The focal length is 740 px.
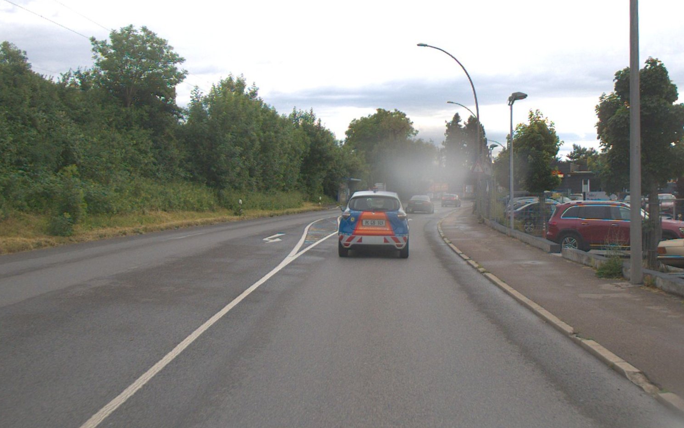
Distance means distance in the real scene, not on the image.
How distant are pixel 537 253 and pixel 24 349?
538 inches

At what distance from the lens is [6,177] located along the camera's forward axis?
22.0m

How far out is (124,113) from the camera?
35416 millimetres

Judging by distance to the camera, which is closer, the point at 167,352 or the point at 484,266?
the point at 167,352

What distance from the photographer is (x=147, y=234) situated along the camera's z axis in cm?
2541

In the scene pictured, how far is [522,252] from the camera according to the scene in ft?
60.5

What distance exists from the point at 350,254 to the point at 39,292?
783cm

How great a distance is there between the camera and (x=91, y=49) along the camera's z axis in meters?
37.0

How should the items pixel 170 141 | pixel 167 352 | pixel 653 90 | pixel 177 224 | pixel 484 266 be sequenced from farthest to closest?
1. pixel 170 141
2. pixel 177 224
3. pixel 653 90
4. pixel 484 266
5. pixel 167 352

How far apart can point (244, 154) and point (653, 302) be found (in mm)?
40978

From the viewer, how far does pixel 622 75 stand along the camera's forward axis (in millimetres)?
18407

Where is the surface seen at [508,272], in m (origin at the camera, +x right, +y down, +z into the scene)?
(3.16, 1.05, 13.97)

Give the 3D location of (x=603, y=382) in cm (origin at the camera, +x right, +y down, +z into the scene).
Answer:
(214, 132, 603)

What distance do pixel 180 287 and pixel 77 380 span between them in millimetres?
5526

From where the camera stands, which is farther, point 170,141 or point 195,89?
point 195,89

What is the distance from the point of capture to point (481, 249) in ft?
64.0

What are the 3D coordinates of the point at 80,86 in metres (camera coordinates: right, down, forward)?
(-11.61, -5.40, 33.27)

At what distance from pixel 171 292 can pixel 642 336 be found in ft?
21.2

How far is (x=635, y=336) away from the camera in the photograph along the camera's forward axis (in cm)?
769

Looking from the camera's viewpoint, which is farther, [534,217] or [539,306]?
[534,217]

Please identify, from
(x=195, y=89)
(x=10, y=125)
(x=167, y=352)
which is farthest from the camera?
(x=195, y=89)

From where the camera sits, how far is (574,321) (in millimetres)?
8610

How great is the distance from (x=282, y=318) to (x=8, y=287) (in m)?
4.64
